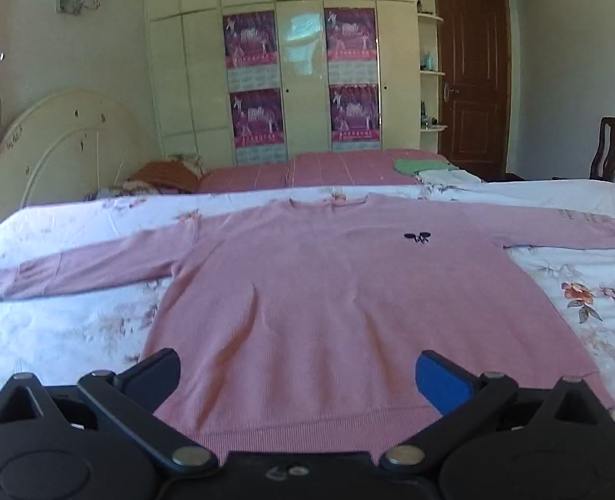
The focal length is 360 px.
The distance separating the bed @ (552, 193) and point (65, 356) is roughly 98 centimeters.
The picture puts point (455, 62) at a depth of 286 centimeters.
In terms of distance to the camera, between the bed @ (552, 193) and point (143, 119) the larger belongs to point (143, 119).
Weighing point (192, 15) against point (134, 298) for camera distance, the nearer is point (134, 298).
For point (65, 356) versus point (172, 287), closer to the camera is point (65, 356).
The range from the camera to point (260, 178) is 199 centimeters.
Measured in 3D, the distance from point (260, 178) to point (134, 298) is 162 centimeters.
